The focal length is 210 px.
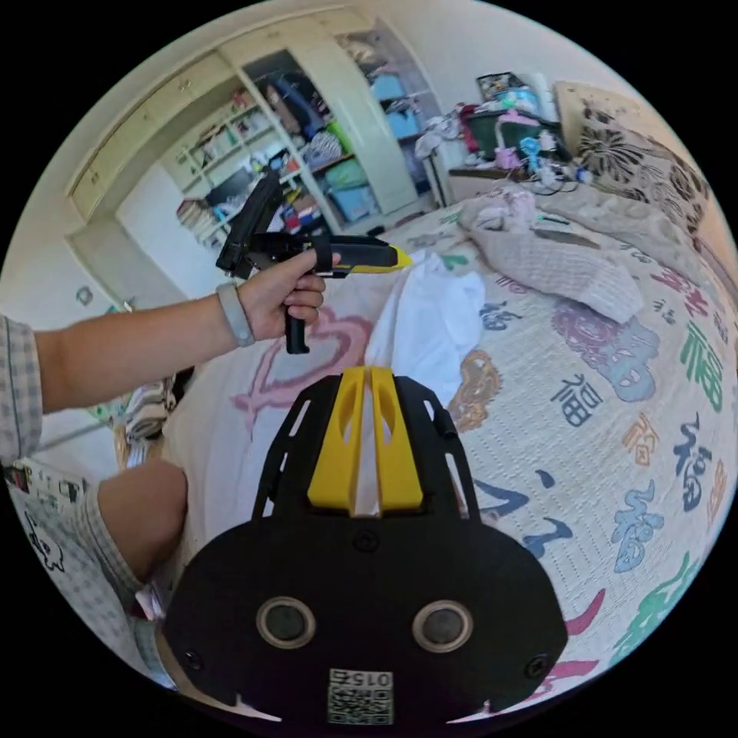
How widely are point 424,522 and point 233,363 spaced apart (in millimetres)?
555

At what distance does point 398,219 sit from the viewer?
1.785 m

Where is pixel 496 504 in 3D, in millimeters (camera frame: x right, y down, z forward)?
(114, 115, 152)

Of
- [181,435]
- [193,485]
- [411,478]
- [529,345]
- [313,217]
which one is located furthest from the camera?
[313,217]

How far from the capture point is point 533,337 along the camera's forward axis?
22.9 centimetres

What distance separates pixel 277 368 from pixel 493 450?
36.2 cm

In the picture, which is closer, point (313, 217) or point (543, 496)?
point (543, 496)

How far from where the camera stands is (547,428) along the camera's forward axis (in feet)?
0.553

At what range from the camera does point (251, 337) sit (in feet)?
0.651

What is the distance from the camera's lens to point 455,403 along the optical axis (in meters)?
0.225

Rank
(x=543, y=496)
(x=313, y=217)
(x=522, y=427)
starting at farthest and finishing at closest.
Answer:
1. (x=313, y=217)
2. (x=522, y=427)
3. (x=543, y=496)

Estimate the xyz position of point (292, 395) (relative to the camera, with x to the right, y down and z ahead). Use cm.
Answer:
(-11.9, 3.0, 32.0)

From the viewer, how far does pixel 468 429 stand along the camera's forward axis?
0.204 metres

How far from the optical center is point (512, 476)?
0.161 m

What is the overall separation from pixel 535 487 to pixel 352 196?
2.431 m

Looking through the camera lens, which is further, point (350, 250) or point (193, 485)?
point (193, 485)

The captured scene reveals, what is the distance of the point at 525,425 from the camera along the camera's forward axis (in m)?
0.181

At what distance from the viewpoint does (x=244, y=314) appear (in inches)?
7.10

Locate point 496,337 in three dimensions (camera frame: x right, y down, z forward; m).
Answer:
(0.168, -0.051, 0.253)

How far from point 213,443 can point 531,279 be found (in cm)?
61.2

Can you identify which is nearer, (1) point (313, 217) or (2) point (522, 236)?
(2) point (522, 236)

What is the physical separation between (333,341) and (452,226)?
48.2cm

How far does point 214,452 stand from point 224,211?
2.299 m
